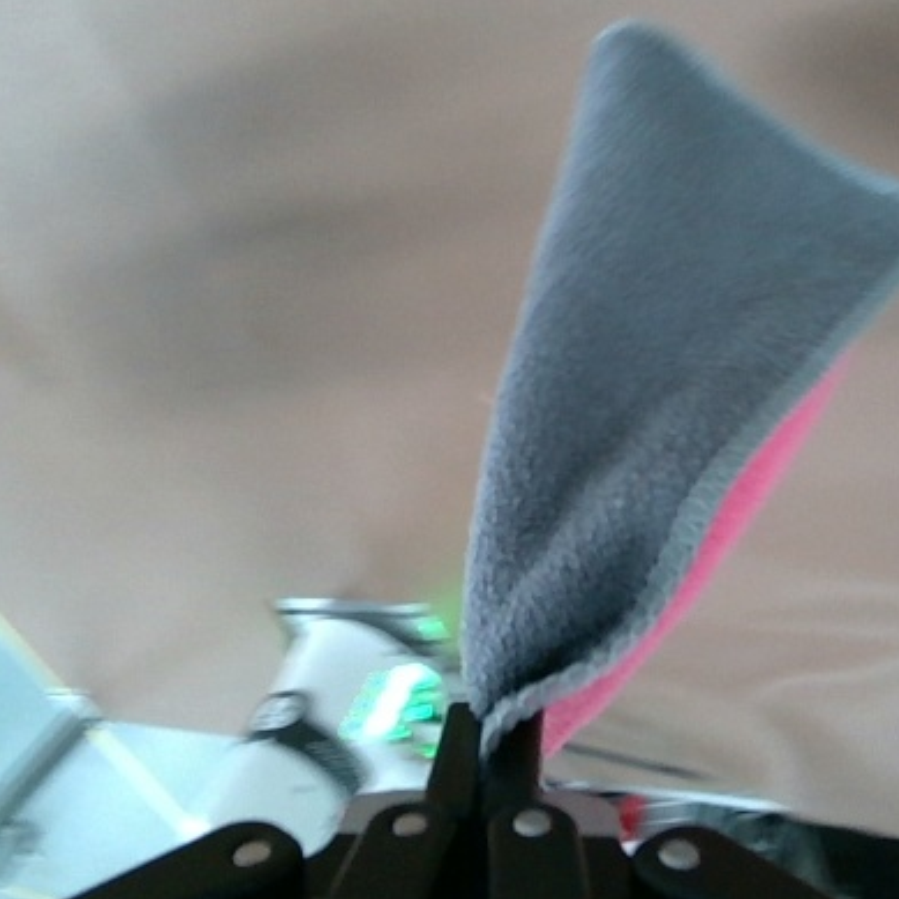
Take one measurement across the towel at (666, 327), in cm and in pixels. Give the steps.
Actual size ~ 12.7 cm
Endpoints: (467, 685), (780, 124)
Size in pixels = sqrt((780 - 467)**2 + (685 - 124)**2) = 642 px
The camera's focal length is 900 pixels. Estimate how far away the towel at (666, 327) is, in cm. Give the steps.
Depth = focal length * actual size / size in pixels = 900 * 12.7 / 642 = 17.8 cm
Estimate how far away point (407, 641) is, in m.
0.912
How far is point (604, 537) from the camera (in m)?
0.149
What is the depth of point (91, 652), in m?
1.221
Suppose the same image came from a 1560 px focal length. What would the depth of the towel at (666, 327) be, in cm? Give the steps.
Depth = focal length * actual size / size in pixels = 1560 * 12.7 / 642 = 30.9 cm
